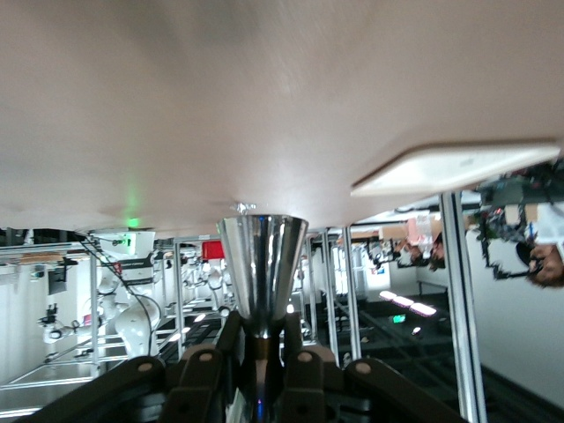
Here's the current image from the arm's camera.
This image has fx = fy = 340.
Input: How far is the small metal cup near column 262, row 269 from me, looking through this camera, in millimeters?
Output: 142 millimeters
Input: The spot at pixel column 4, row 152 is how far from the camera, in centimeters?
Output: 33.7 centimeters
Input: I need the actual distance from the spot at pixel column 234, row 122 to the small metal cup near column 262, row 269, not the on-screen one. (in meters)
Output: 0.198 meters
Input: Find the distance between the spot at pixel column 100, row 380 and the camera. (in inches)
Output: 4.1 inches
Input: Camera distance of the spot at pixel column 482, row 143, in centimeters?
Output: 43.3 centimeters
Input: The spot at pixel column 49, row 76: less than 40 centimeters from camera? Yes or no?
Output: yes
